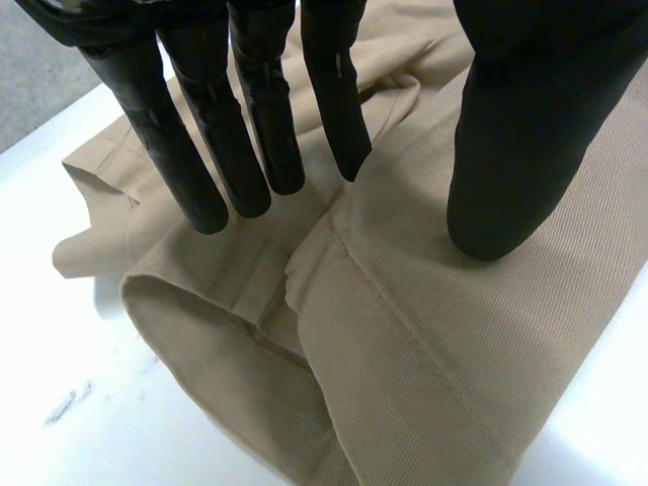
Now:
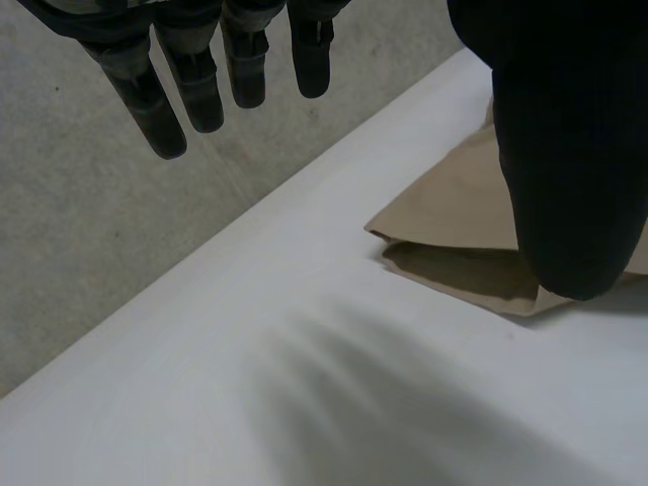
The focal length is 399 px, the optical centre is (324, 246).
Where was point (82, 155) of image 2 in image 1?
out of view
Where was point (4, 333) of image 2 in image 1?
out of view
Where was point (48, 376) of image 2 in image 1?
out of view
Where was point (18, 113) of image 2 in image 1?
out of view
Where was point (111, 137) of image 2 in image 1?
out of view
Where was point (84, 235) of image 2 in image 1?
out of view
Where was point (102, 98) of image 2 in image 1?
out of view
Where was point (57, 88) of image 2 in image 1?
out of view
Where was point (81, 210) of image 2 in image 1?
out of view
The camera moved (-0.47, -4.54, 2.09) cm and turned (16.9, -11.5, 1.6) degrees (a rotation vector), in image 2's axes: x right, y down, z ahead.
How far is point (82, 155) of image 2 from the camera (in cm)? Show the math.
In image 1: out of view, so can't triangulate
Estimated depth ≈ 61.4 cm
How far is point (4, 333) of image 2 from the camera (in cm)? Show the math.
In image 1: out of view, so can't triangulate
Estimated depth ≈ 59.6 cm
